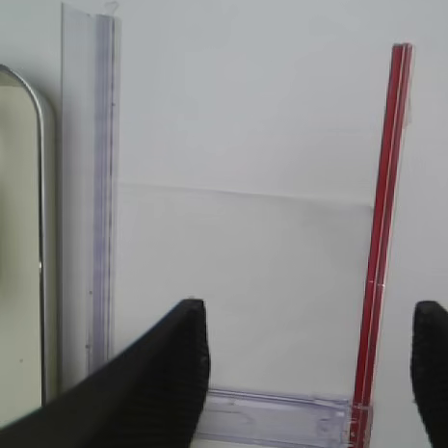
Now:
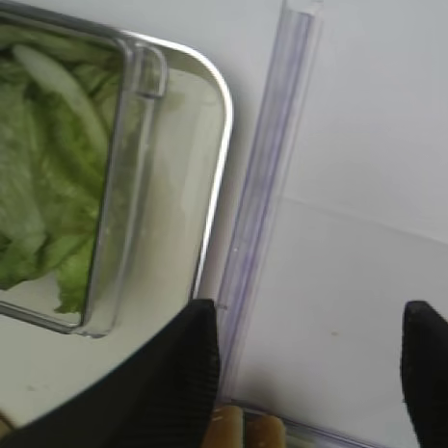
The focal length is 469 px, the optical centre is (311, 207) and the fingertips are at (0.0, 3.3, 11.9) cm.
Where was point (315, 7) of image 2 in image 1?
[111, 8]
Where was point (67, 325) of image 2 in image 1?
out of view
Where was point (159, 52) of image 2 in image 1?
out of view
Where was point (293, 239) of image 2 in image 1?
[136, 218]
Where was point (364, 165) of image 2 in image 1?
[185, 140]
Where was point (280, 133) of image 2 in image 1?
[106, 123]
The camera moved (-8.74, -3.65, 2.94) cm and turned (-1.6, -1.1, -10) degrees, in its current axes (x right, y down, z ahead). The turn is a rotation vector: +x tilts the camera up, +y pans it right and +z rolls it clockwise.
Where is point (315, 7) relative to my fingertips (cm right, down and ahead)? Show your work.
In image 1: (111, 8)
Lens distortion: small
With the camera's turn undone = (111, 8) rotated by (1.6, 1.1, 10) degrees = (158, -37)
Parallax in x = 158 - 315 = -157 px
Pixels from centre = 158 - 311 = -153 px
Depth = (focal length * move right - pixels from centre * move ahead) / parallax = (469 * (-8.74) - (-153) * 2.94) / (-157) = (-4099.06 - (-449.82)) / (-157) = -3649.24 / (-157) = 23.2 cm
Right of the camera = (x - centre x) * depth / focal length = (315 - 311) * 23.2 / 469 = 0.2 cm
Down from the camera = (y - centre y) * depth / focal length = (7 - 207) * 23.2 / 469 = -9.9 cm
Offset = (right, down, depth) - fingertips = (0.2, -9.9, 23.2) - (0.0, 3.3, 11.9) = (0.2, -13.2, 11.3) cm
Between the fingers? no
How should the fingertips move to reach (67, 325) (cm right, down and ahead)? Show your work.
In image 1: out of view, so can't triangulate
Depth ≈ 22.4 cm
Right of the camera ≈ -11.5 cm
Down from the camera ≈ 5.6 cm
Offset = (right, down, depth) - fingertips = (-11.5, 5.6, 22.4) - (0.0, 3.3, 11.9) = (-11.5, 2.3, 10.5) cm
Between the fingers? no
